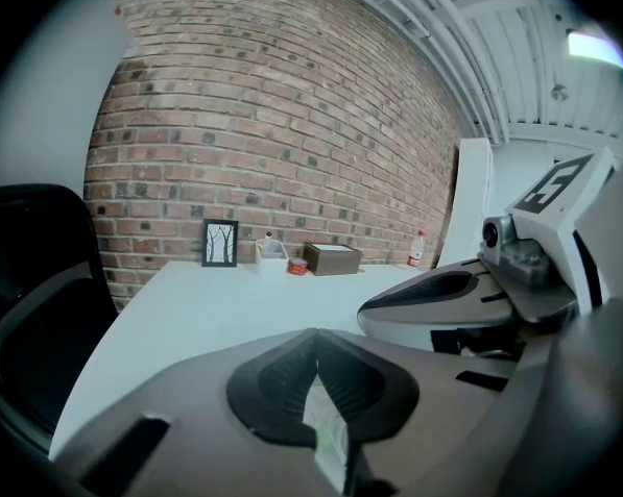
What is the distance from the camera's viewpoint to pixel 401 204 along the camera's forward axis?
81.5cm

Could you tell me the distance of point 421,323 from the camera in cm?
7.1

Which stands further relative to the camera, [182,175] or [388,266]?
[388,266]

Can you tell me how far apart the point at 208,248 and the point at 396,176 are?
913 millimetres

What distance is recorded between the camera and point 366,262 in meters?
0.814

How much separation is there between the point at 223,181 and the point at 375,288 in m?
0.616

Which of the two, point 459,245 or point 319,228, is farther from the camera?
point 459,245

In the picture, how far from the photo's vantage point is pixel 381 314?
0.097 m

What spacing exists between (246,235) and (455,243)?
1.479m

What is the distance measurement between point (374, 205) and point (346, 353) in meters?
0.763

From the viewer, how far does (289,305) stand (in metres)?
0.350

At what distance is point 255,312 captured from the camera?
0.305 meters

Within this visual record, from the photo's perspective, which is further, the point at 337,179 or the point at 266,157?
the point at 337,179

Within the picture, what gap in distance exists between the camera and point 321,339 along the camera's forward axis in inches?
3.74

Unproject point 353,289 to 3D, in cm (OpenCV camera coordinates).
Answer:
(13.4, 13.1, 48.7)

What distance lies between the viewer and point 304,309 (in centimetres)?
34.3

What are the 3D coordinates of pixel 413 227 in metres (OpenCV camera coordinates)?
(0.677, -0.141, 0.930)

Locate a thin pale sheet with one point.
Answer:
(328,430)
